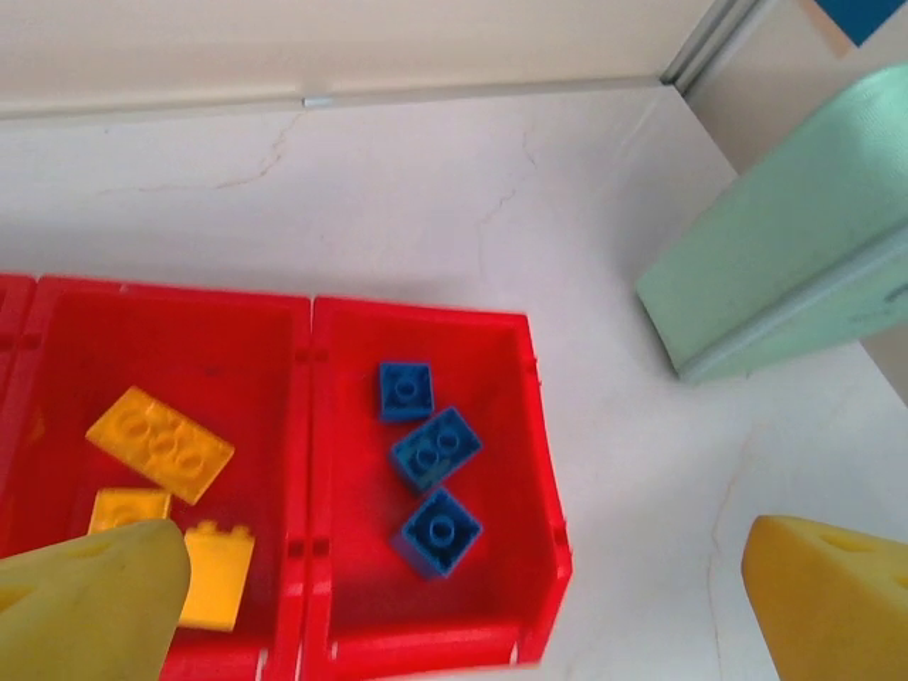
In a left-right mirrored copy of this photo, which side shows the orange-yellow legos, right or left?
right
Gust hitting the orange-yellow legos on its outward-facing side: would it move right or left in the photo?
right
